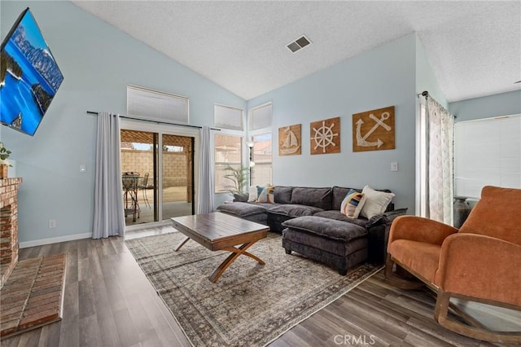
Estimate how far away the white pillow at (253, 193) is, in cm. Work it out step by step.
Opposite edges: (253, 185), (252, 202)
True size ≈ 36.4 cm
Size in the image = √((253 - 252)² + (202 - 185)²) = 17 px
Focal length ≈ 230 px
Distance from the camera = focal length × true size / size in the image = 230 × 36.4 / 17 = 492.5 cm
